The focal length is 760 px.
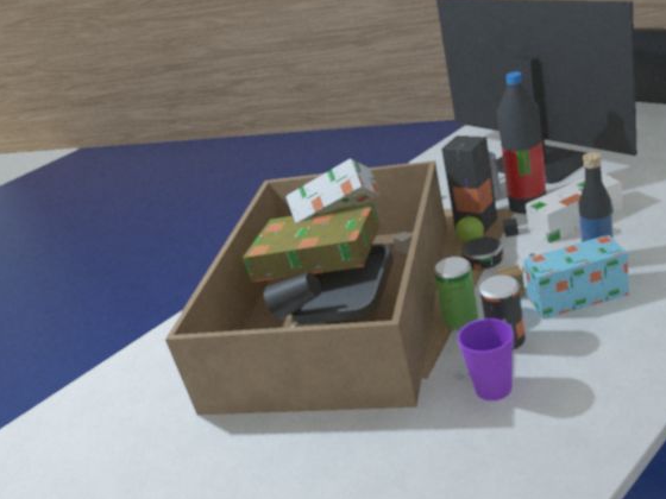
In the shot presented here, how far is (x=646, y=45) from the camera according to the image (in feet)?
6.640

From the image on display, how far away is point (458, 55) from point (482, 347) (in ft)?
3.212

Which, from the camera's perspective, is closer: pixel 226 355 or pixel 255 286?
pixel 226 355

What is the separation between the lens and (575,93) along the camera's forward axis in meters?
1.735

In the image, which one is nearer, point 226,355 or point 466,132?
point 226,355

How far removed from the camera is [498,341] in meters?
1.232

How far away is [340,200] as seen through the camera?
1556 millimetres

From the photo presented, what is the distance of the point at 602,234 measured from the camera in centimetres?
142.1

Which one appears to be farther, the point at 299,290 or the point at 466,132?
the point at 466,132

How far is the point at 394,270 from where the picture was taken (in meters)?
1.631

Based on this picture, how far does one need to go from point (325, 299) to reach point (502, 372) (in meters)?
0.412

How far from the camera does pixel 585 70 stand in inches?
66.30

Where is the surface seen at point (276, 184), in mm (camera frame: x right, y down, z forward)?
(-130, -149, 1768)

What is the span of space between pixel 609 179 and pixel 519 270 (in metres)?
0.359

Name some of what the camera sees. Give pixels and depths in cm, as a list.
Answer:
- monitor [554, 67]: 174.5 cm
- can [504, 304]: 126.4 cm
- box [313, 244]: 145.8 cm

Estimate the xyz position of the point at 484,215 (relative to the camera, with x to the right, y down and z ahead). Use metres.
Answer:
(0.333, -0.074, 1.672)

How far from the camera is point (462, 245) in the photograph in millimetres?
1663

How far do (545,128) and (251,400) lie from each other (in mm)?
1013
